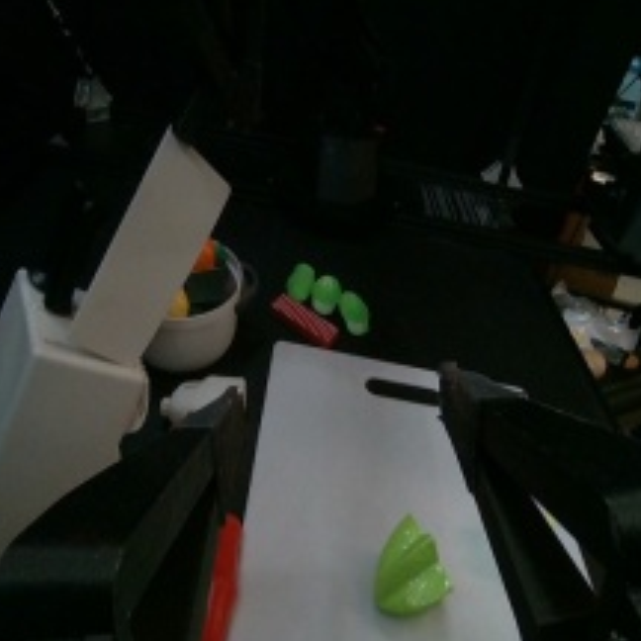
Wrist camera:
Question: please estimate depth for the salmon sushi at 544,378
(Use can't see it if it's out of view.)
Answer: can't see it

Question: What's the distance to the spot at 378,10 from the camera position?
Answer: 755 mm

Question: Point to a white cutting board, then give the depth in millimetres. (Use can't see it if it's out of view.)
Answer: 324,535, 355 mm

